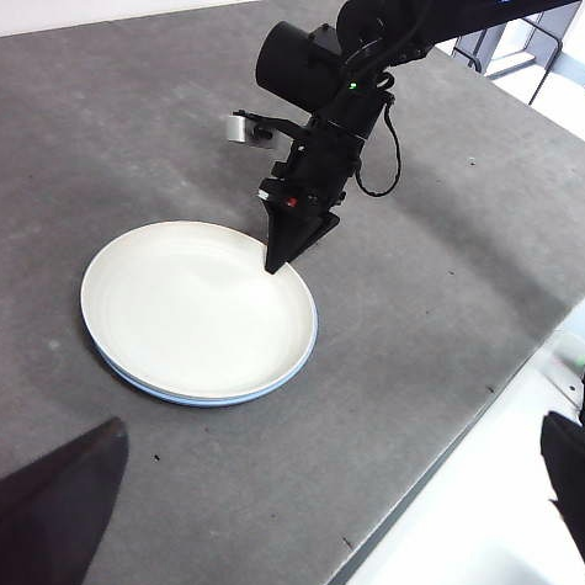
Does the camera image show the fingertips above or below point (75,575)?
above
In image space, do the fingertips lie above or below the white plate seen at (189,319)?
below
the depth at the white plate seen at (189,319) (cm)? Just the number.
52.0
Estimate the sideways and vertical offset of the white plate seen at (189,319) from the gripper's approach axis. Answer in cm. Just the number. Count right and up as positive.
-13.8, -13.2
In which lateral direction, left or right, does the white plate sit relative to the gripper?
left
